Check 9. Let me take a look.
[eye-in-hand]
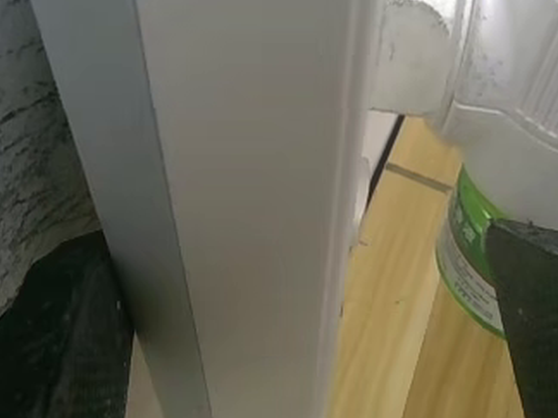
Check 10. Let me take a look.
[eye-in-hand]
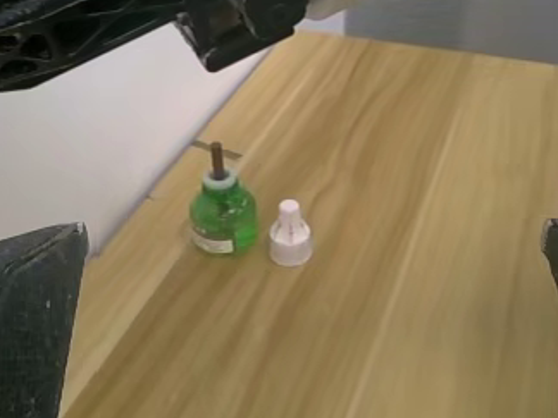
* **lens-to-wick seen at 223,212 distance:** 44.0 cm.
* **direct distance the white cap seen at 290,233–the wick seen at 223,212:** 4.5 cm.
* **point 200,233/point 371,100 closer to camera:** Point 200,233.
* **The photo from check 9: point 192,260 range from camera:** 8.0 cm.
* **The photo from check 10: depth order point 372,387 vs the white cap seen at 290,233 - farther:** The white cap seen at 290,233.
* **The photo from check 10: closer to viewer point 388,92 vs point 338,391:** Point 338,391.
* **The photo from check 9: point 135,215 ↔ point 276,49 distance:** 2.6 cm.
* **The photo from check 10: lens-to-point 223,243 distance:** 44.7 cm.
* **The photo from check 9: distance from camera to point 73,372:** 6.5 cm.
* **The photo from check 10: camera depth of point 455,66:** 62.8 cm.
